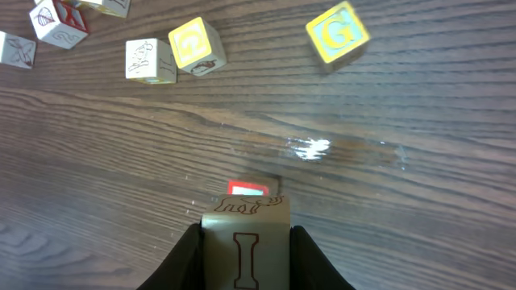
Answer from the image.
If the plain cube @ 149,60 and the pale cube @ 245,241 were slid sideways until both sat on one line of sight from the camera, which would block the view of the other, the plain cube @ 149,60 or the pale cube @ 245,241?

The pale cube

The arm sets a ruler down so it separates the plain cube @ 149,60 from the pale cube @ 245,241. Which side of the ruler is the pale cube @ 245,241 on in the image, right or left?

Right

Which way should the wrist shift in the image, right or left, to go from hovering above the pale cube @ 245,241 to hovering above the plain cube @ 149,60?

Left

